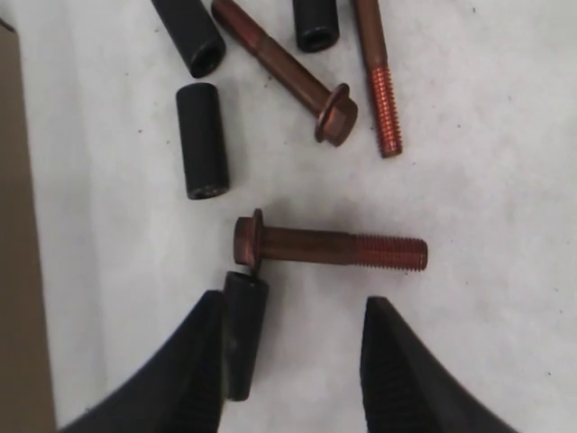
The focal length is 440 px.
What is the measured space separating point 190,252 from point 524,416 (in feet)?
0.43

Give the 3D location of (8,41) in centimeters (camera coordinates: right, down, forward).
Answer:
(-11.7, -6.5, 18.7)

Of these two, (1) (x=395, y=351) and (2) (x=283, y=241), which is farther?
(2) (x=283, y=241)

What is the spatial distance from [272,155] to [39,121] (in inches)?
4.09

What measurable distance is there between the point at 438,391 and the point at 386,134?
0.336ft

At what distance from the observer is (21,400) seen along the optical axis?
6.69 inches

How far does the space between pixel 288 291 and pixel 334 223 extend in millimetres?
31

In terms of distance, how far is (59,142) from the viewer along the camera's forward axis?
7.49 inches

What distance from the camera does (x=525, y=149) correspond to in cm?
16.1

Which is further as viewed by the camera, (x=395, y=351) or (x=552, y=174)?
(x=552, y=174)

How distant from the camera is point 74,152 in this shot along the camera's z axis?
0.19m

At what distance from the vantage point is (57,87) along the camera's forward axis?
0.19m

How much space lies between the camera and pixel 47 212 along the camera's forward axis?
0.19m

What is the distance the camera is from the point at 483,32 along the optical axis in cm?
16.6

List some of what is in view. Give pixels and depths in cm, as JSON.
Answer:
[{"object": "sleeve", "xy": [245, 338], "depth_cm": 15.5}]

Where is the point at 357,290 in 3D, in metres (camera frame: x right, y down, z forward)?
(0.025, 0.034, 0.162)

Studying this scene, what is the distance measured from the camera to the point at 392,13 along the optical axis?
171 millimetres
